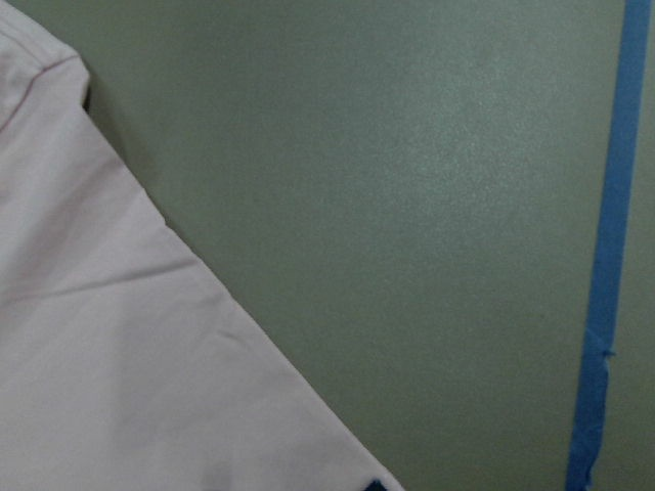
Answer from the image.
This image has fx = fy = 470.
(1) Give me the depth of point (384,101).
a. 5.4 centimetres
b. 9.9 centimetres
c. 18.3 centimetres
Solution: c.
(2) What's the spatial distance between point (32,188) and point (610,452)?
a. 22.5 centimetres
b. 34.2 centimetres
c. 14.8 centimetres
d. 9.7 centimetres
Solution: a.
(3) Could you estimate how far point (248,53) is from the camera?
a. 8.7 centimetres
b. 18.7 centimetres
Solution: b.
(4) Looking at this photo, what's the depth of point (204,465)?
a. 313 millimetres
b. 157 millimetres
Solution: b.
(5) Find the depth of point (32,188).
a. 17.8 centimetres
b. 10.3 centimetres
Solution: a.
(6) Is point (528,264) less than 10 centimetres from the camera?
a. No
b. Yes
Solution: a.
